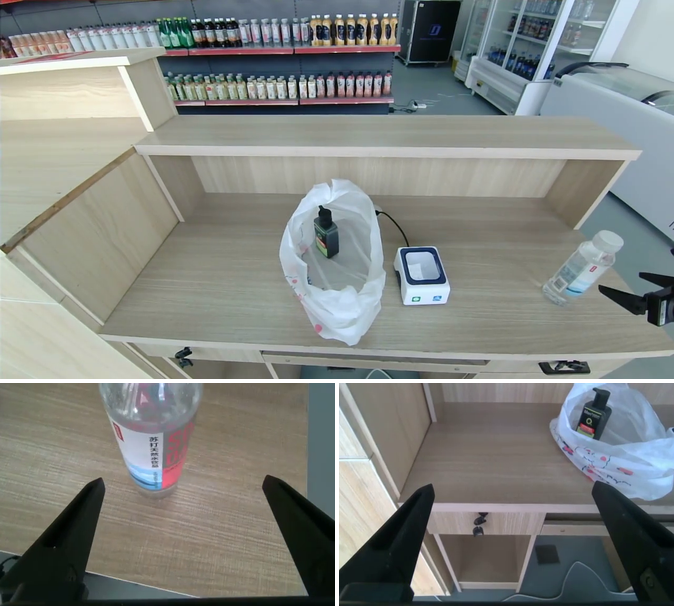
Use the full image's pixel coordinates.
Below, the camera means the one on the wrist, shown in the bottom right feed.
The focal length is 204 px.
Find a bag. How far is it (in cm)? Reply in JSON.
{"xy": [623, 445], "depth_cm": 39.2}
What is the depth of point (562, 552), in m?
1.130
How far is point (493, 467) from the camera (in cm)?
49.9
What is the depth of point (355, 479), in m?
0.378
